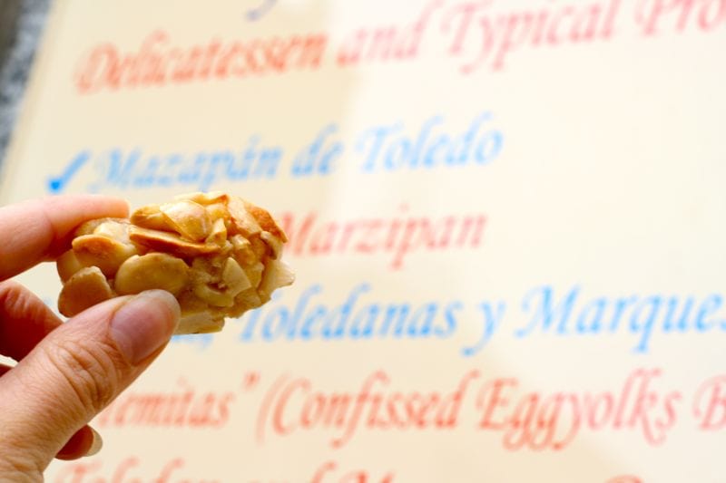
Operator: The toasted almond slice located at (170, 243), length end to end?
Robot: 2.0 cm
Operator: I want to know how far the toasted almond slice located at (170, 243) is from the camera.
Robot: 29.0 cm
